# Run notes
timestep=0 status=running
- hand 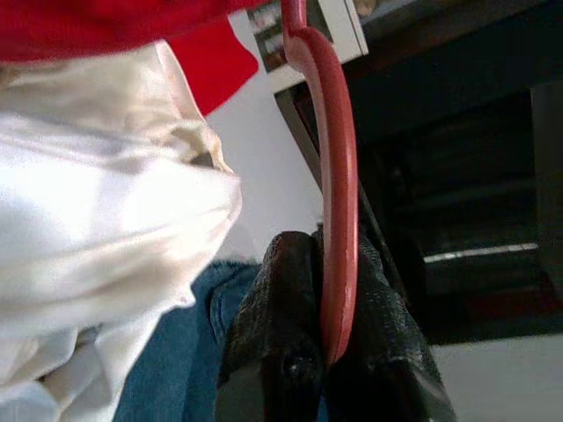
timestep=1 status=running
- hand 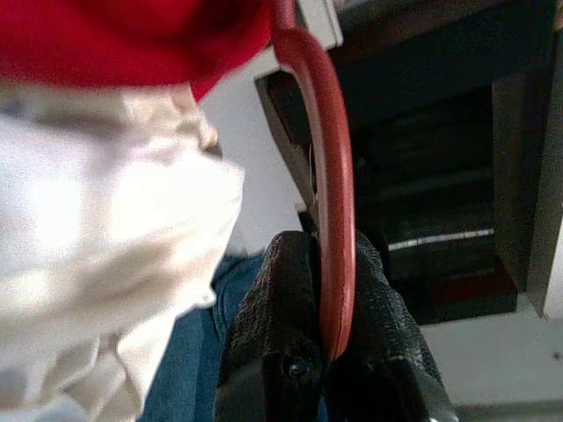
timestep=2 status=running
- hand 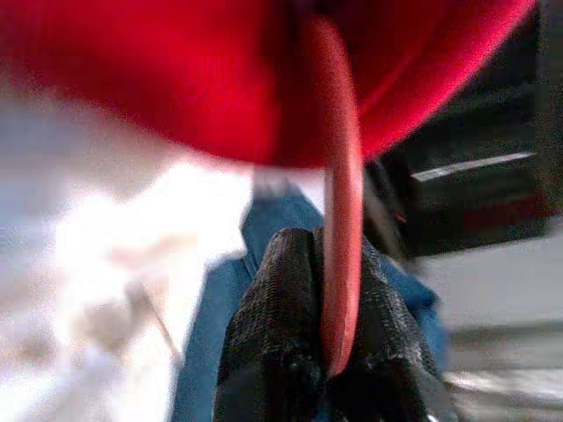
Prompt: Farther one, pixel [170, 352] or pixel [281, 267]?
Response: pixel [170, 352]

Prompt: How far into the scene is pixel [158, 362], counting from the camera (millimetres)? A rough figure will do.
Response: 198

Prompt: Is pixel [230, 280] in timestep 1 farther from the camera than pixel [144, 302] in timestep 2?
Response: yes

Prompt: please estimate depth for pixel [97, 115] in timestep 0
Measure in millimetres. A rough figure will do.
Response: 161

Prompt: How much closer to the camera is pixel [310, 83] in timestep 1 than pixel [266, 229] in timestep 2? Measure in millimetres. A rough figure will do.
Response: 250

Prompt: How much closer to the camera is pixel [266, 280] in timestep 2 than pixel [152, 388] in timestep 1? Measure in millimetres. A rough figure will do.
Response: 155

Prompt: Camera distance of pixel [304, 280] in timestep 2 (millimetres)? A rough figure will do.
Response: 68

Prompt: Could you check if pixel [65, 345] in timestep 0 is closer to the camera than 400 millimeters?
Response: yes

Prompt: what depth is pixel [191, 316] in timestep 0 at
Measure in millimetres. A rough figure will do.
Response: 298

